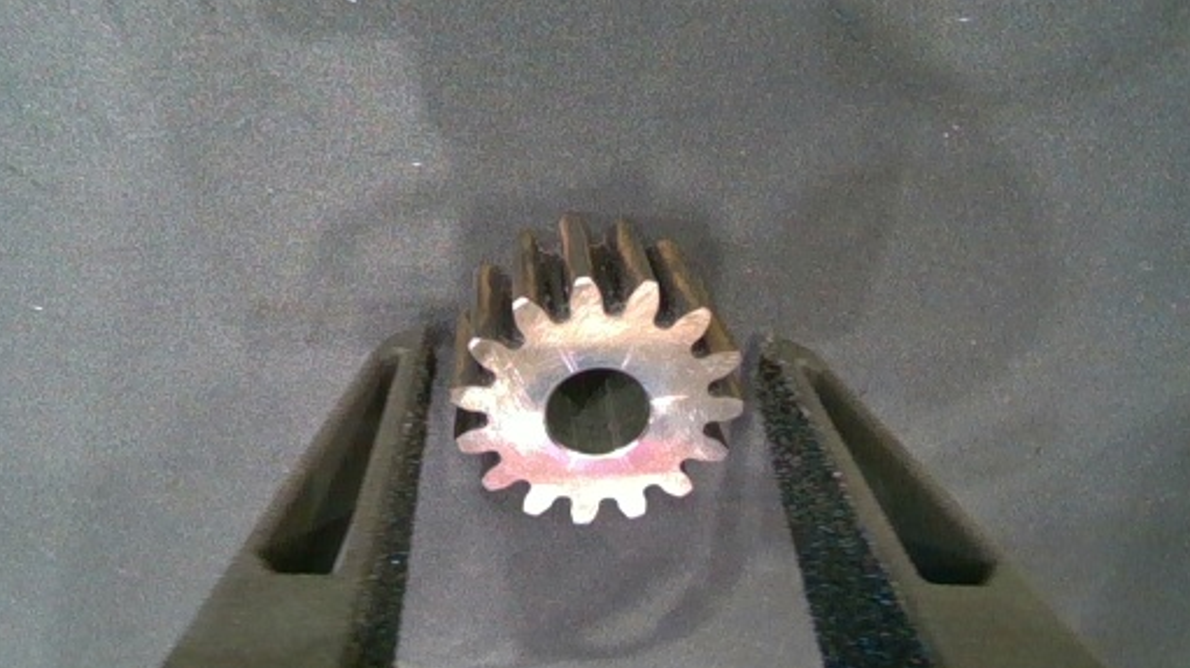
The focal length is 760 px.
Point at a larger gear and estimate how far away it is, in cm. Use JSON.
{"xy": [653, 361], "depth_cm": 10.2}
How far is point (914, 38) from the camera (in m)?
0.104
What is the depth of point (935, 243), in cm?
12.1
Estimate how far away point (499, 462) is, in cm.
11.0
